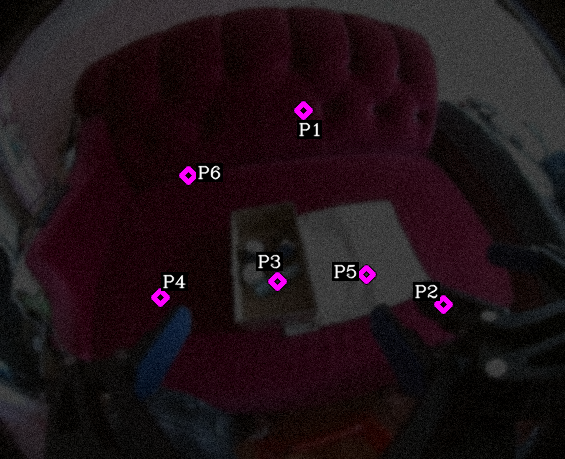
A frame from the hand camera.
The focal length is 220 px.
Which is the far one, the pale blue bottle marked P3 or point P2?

Between the pale blue bottle marked P3 and point P2, the more distant from the lens is the pale blue bottle marked P3.

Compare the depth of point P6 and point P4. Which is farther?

Depth comparison of point P6 and point P4: the farther is point P6.

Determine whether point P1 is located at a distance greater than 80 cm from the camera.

no

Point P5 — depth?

The camera is separated from point P5 by 37.5 cm.

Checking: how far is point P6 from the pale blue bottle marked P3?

The distance separating point P6 and the pale blue bottle marked P3 is roughly 44.2 cm.

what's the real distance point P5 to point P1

From point P5 to point P1 it is 44.5 cm.

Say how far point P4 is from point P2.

The straight-line distance between point P4 and point P2 is 42.3 cm.

